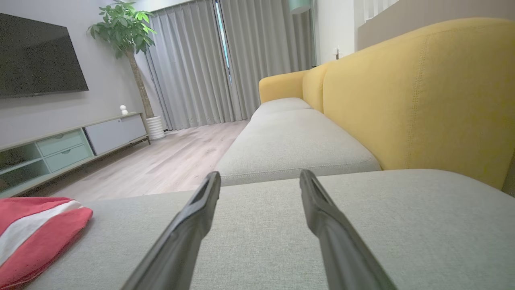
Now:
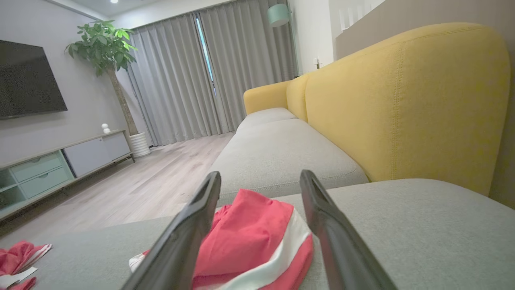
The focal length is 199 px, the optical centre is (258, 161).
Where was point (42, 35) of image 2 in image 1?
[66, 15]
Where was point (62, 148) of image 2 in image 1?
[83, 126]
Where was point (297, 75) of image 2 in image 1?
[314, 64]
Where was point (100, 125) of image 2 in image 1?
[118, 106]
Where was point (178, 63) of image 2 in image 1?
[196, 48]
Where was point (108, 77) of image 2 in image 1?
[127, 60]
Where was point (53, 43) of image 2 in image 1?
[77, 24]
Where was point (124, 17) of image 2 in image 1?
[144, 0]
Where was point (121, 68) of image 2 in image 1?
[140, 51]
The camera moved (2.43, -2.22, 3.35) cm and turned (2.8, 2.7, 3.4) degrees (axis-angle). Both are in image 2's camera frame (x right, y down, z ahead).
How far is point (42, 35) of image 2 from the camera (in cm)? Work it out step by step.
Match in image 1: (66, 15)
Lens distortion: too large to triangulate
Depth ≈ 208.1 cm
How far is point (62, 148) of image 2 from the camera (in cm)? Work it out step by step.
Match in image 1: (83, 126)
Lens distortion: too large to triangulate
Depth ≈ 184.2 cm
